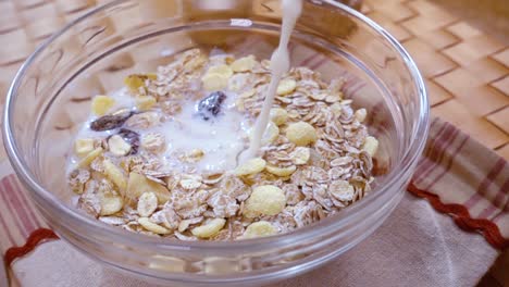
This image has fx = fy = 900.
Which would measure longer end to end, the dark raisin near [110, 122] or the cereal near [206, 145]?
the cereal
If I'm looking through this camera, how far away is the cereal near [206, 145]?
12.9 in
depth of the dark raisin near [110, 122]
13.2 in
